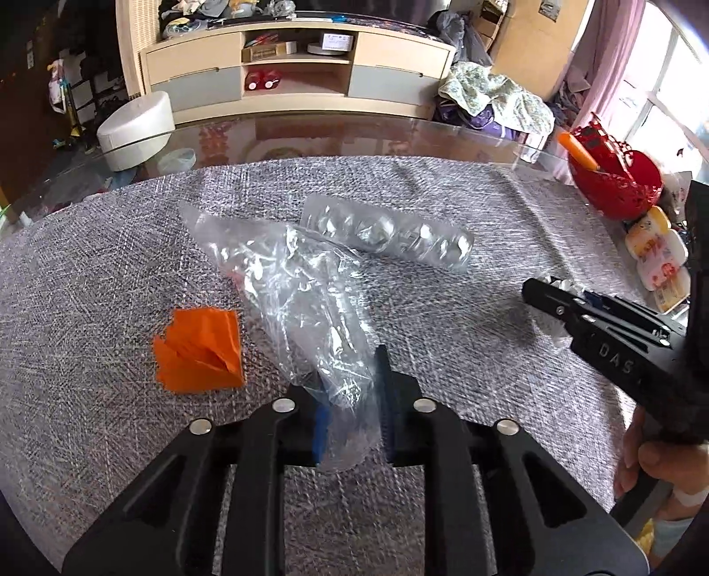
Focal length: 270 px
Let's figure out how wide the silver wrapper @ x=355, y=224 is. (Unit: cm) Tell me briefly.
The true width of the silver wrapper @ x=355, y=224 is 2.8 cm.
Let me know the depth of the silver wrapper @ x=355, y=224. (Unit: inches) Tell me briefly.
The silver wrapper @ x=355, y=224 appears at a camera distance of 6.4 in.
